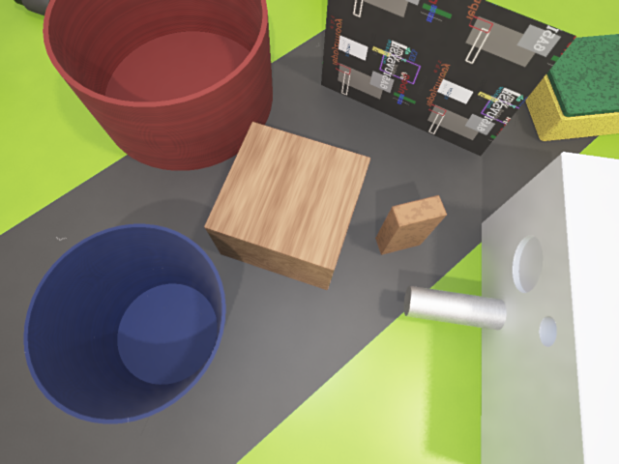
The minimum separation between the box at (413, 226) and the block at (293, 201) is 20 mm.
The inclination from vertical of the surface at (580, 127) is 0 deg.
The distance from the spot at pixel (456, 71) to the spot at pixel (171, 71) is 210 mm.
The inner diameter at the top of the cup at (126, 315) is 88 mm.
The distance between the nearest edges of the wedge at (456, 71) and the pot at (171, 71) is 37 mm.
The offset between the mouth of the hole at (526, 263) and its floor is 3 mm.
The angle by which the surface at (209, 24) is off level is 89 deg.
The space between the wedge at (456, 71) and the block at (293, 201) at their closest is 71 mm.
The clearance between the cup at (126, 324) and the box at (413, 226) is 99 mm.
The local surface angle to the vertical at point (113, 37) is 1 deg.
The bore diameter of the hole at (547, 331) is 14 mm.
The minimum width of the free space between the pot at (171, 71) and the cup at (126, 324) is 66 mm.
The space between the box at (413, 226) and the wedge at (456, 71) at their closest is 76 mm.
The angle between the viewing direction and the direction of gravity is 20 deg.
